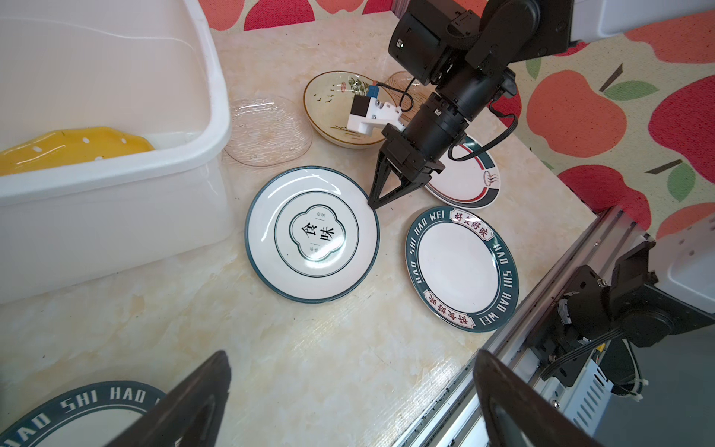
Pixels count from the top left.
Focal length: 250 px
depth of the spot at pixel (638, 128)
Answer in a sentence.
That's 46.3 centimeters.
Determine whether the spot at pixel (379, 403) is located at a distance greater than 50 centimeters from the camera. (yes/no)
no
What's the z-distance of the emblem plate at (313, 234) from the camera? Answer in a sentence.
The emblem plate at (313, 234) sits about 36.1 centimeters away.
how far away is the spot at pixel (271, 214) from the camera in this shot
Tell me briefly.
Roughly 36.2 centimeters from the viewpoint.
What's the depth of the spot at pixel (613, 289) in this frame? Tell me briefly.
30.3 centimeters from the camera.
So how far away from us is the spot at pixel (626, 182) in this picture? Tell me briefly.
About 50.8 centimeters.
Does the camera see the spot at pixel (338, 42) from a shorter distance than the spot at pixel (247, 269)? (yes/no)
no
